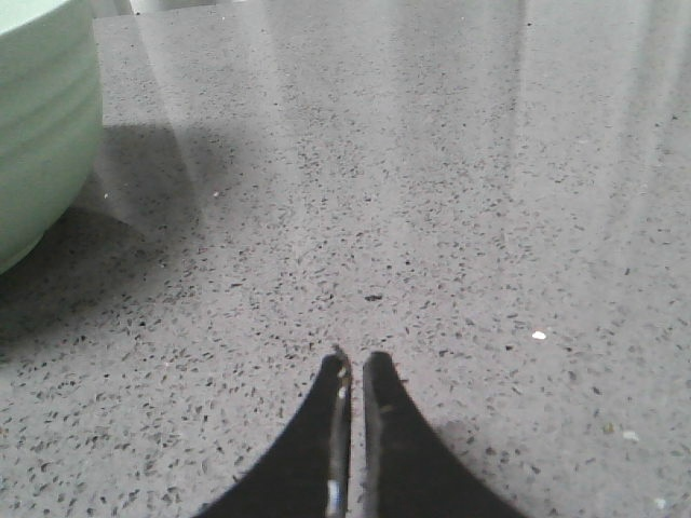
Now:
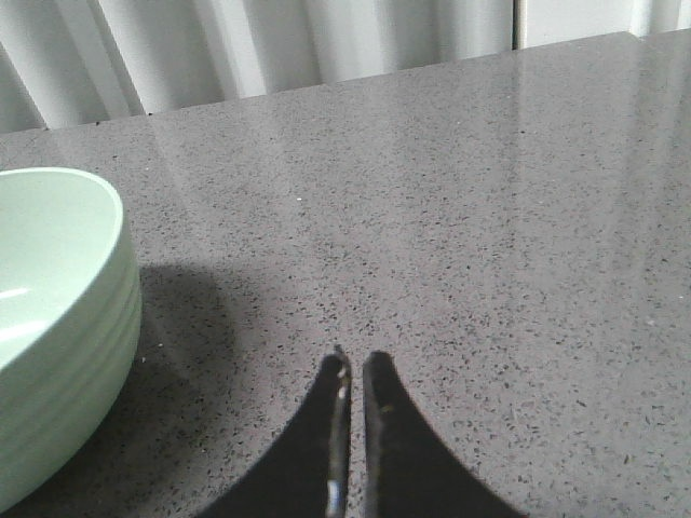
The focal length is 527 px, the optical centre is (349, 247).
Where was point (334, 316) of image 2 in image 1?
[316, 164]
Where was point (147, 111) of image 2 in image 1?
[135, 11]
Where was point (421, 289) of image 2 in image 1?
[412, 142]
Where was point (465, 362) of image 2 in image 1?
[455, 197]
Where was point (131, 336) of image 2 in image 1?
[85, 127]
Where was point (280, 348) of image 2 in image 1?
[254, 187]
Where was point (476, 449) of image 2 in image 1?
[461, 264]
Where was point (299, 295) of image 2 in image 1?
[280, 147]
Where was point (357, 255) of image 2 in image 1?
[346, 117]
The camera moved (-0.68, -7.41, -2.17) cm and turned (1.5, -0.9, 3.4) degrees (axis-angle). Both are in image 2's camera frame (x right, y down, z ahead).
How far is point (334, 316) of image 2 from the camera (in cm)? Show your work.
Match in image 1: (316, 164)
Lens distortion: small
Without the rotation = (316, 164) rotated by (-1.5, 0.9, -3.4) degrees = (320, 180)
Shift in y = 180 − 316 = -136 px
Pixels from centre = 180 − 247 = -67 px
Depth = (focal length × move down − pixels from centre × move ahead) ÷ shift = (527 × (-7.41) − (-67) × (-2.17)) ÷ (-136) = (-3905.07 − 145.39) ÷ (-136) = -4050.46 ÷ (-136) = 29.8 cm
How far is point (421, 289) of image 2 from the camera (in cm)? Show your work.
Match in image 1: (412, 142)
Lens distortion: small
Without the rotation = (412, 142) rotated by (-1.5, 0.9, -3.4) degrees = (414, 152)
Shift in y = 152 − 289 = -137 px
Pixels from centre = 152 − 247 = -95 px
Depth = (focal length × move down − pixels from centre × move ahead) ÷ shift = (527 × (-7.41) − (-95) × (-2.17)) ÷ (-137) = (-3905.07 − 206.15) ÷ (-137) = -4111.22 ÷ (-137) = 30.0 cm
